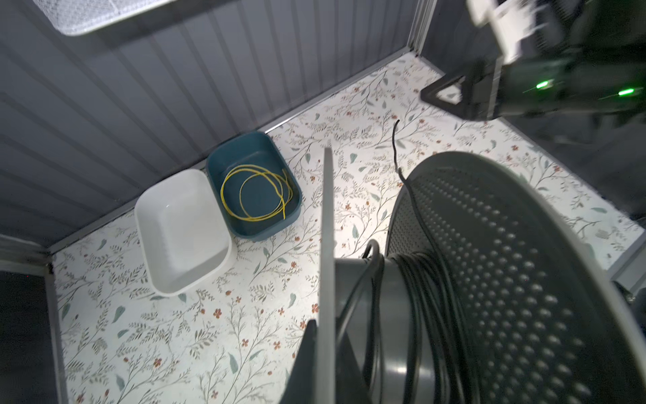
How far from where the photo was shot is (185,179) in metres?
0.529

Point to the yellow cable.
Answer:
(258, 195)

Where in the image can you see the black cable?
(419, 297)

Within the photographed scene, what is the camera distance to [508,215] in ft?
0.255

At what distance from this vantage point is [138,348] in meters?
0.439

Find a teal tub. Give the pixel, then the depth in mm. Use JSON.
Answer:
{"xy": [269, 231], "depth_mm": 458}

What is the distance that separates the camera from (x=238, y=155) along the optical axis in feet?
1.908

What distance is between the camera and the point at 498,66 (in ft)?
0.811

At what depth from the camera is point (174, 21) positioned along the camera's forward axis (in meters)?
0.397

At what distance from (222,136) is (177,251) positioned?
0.297 meters

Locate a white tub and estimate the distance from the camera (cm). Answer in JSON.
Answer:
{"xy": [182, 227], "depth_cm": 53.3}

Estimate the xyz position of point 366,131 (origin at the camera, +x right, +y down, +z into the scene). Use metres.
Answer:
(0.118, -0.180, 0.621)

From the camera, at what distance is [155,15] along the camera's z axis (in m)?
0.378

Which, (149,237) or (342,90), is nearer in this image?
(149,237)

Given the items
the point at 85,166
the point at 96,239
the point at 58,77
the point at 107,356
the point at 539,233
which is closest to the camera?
the point at 539,233

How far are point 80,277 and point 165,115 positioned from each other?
384 millimetres

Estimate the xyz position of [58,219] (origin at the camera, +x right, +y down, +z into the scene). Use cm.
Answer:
(-61.7, 3.6, 52.6)

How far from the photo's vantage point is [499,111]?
0.276m

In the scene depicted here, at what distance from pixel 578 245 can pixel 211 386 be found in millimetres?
533

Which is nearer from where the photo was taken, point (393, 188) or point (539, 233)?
point (539, 233)

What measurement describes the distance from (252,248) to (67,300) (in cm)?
40.2
